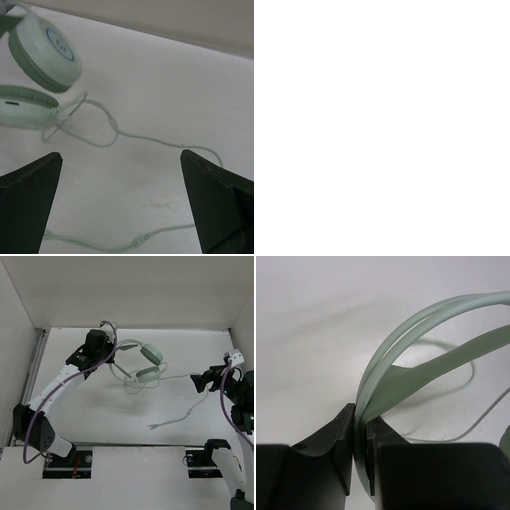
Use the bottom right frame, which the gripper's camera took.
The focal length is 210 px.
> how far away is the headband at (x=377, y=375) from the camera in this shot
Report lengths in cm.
11.5 centimeters
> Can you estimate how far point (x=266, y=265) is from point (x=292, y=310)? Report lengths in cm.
9.7 centimeters
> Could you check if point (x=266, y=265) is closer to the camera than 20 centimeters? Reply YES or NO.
NO
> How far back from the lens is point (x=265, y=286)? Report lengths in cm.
36.1 centimeters
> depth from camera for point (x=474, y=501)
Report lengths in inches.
1.3 inches
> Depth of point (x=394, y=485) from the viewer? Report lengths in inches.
1.4 inches
